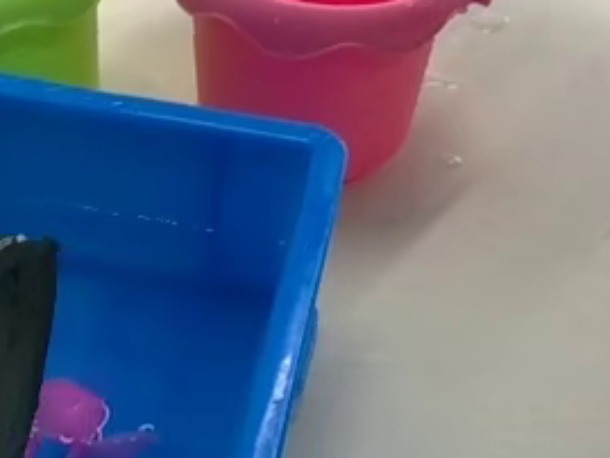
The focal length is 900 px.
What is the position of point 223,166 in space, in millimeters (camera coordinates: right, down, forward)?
(-26, -20, 283)

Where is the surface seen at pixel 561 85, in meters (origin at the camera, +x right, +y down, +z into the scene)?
(0.135, -0.076, 0.469)

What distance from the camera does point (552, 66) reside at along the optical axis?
1.582ft

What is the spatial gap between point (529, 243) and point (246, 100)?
132 mm

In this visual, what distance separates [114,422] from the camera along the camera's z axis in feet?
0.879

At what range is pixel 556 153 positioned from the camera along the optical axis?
424 mm

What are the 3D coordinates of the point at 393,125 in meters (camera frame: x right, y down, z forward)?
(0.035, -0.042, 0.367)

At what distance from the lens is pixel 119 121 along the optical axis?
283 mm

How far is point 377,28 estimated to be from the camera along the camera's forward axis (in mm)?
316

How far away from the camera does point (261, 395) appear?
21.3cm

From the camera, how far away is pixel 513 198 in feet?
1.298

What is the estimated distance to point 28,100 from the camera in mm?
286

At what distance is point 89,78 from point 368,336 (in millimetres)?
145

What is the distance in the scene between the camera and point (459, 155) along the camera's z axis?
0.413 m
